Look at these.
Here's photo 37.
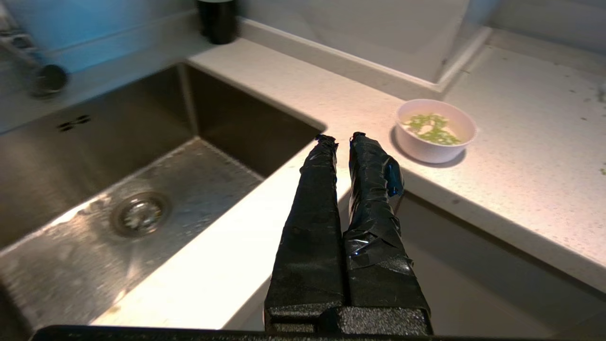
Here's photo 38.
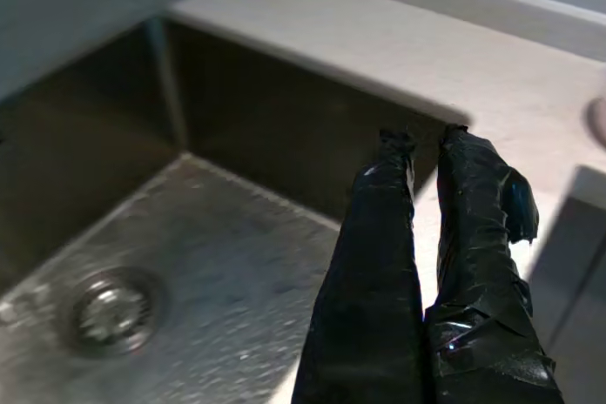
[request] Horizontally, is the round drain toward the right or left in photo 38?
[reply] left
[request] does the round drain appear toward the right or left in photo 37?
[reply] left
